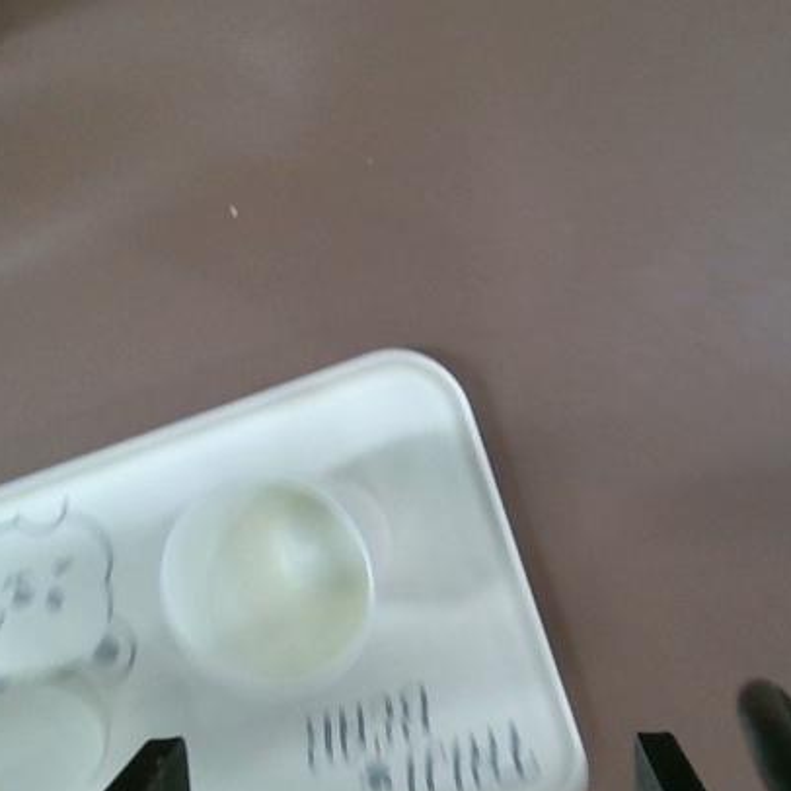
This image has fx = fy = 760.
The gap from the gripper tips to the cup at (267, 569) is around twenty centimetres.
